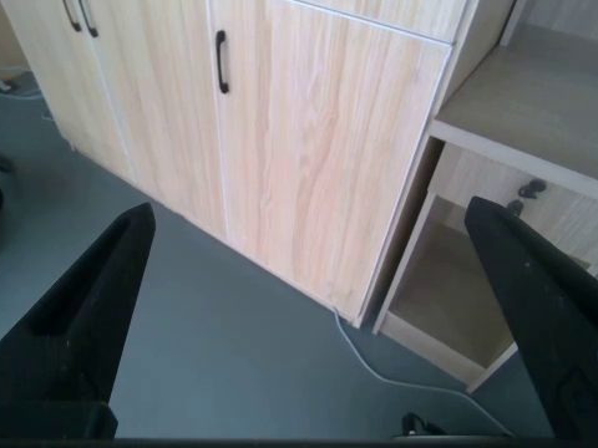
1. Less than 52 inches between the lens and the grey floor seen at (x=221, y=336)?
yes
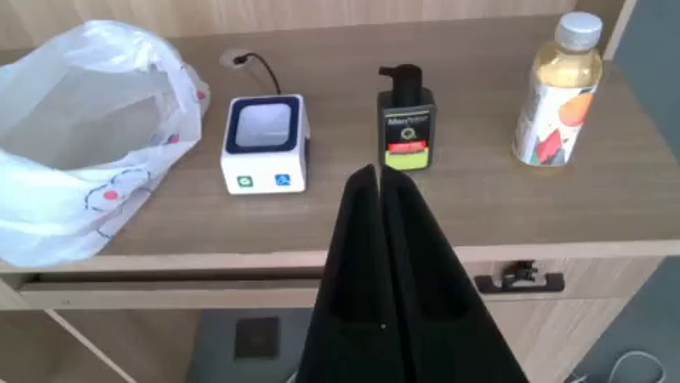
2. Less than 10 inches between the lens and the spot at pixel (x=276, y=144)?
no
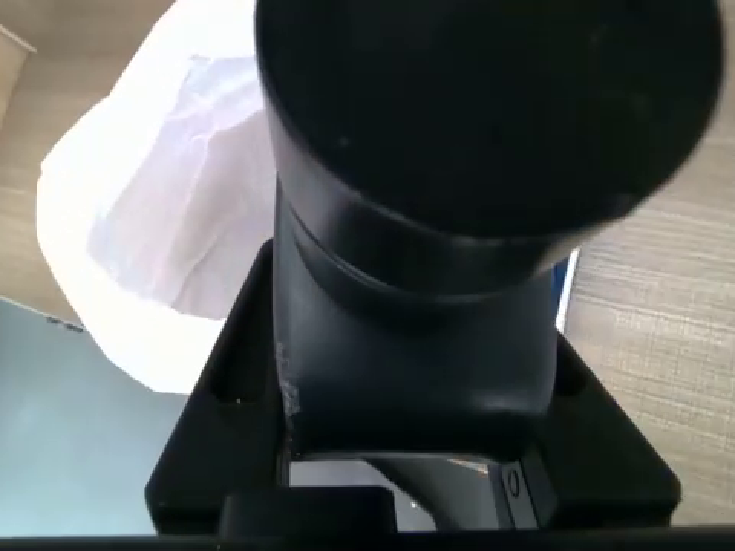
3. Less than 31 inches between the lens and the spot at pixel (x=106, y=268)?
yes
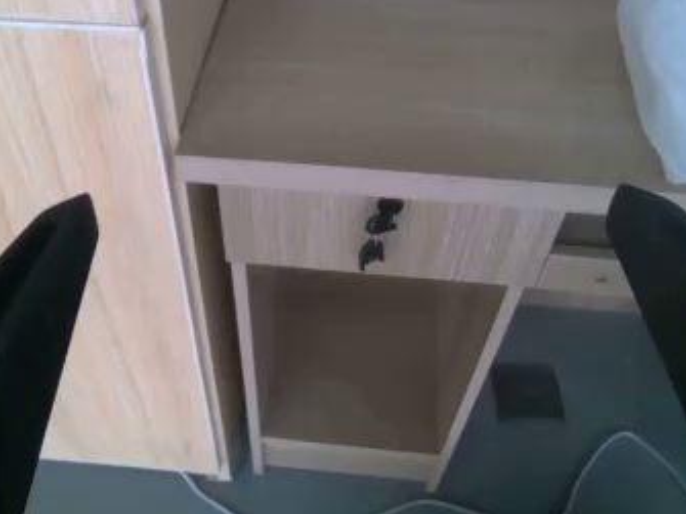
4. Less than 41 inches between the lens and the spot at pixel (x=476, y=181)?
yes
